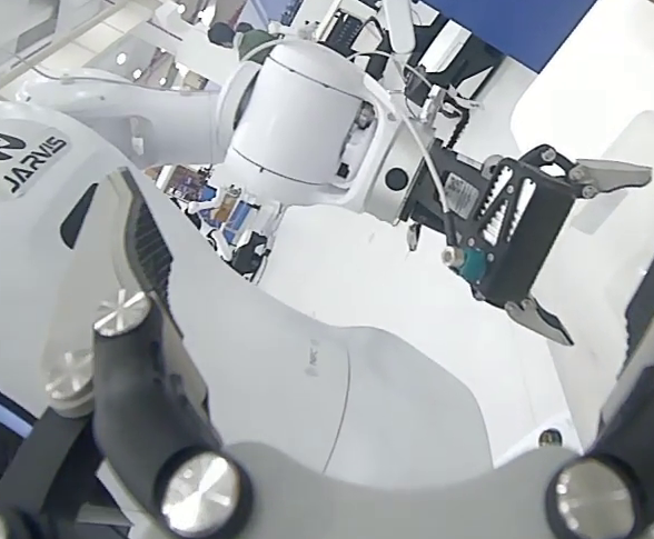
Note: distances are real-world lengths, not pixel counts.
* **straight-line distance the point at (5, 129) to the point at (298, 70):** 227 millimeters.
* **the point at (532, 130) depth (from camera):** 737 millimeters.
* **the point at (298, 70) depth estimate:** 332 millimeters.
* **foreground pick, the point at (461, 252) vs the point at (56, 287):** The point at (461, 252).
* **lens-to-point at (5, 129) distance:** 393 millimeters.
